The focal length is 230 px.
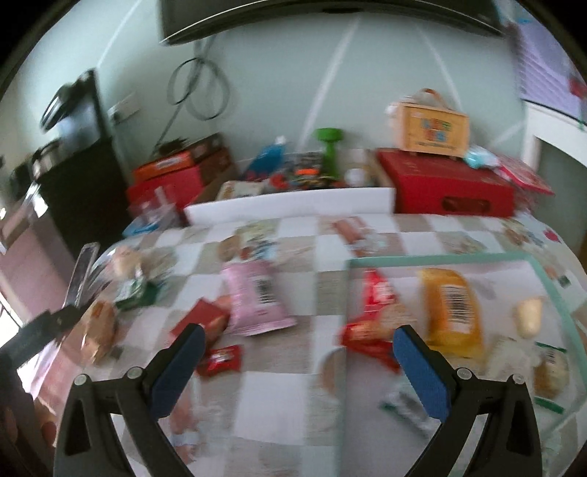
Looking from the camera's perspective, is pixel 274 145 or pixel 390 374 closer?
pixel 390 374

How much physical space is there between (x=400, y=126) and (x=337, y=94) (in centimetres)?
19.5

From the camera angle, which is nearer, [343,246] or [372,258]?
[372,258]

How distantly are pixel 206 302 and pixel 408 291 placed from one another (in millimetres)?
226

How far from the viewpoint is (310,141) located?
0.61m

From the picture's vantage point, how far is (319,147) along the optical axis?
0.62m

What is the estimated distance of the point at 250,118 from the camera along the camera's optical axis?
573mm

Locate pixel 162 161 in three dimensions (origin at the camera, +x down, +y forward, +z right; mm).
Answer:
(-265, 496, -370)

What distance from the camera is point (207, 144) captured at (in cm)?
54.6

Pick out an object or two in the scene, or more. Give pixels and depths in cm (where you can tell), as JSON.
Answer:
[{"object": "tray", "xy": [440, 260], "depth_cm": 23.2}, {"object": "red box", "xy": [200, 317], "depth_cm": 21.6}, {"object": "red bag", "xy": [374, 315], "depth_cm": 16.0}, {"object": "pink bag", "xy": [253, 299], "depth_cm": 21.6}, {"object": "yellow bag", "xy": [451, 308], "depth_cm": 15.0}, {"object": "pale cup", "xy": [529, 315]}]

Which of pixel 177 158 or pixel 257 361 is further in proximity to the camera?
pixel 177 158

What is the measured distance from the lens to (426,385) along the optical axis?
67 millimetres

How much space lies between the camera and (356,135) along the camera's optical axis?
57.3 cm

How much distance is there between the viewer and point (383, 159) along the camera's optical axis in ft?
1.70

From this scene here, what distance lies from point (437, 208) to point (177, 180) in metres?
0.63

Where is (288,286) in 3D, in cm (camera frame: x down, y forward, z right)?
(3.3, 27.0, -1.0)

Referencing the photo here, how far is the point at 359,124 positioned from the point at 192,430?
73.1 cm

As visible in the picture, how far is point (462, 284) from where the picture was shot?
16.9 cm
